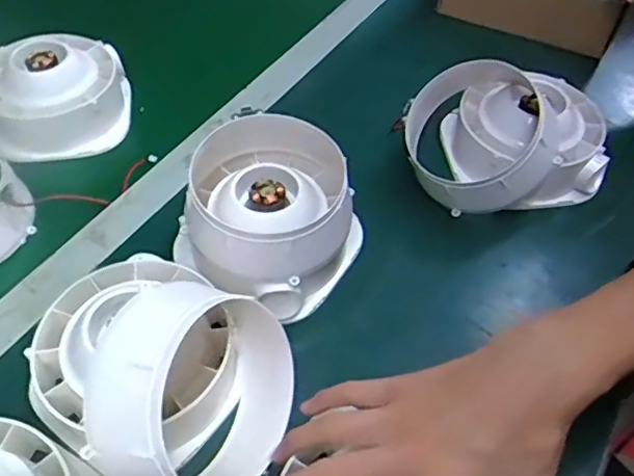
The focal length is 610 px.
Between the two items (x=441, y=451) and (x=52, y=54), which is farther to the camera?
(x=52, y=54)

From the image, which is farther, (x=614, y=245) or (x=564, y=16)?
(x=564, y=16)

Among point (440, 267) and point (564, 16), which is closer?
point (440, 267)

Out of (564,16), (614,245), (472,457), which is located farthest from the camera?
(564,16)

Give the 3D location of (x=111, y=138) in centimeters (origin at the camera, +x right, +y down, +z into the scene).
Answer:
(-19.9, -9.6, 58.7)

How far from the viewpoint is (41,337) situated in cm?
40.4

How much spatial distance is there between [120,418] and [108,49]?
42.8 centimetres

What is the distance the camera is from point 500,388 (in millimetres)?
326

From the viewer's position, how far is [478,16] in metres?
0.722

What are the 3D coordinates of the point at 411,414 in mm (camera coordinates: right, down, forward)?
(51, 95, 327)

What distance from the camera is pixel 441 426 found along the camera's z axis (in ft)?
1.046

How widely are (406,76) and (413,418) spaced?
461 millimetres

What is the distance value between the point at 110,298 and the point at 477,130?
0.345 meters

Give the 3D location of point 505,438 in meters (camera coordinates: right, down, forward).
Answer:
(0.097, 0.103, 0.312)

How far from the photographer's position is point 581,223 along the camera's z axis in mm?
554

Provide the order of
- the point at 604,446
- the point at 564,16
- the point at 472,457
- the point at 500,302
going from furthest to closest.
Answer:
the point at 564,16 > the point at 500,302 > the point at 604,446 > the point at 472,457

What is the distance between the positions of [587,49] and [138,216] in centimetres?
52.2

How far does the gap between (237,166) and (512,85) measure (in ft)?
0.846

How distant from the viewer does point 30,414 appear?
0.411 m

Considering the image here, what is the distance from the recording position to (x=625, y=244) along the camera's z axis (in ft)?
1.800

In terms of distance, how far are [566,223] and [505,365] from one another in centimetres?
26.6

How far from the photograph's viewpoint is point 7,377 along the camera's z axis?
434mm

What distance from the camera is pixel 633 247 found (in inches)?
21.49
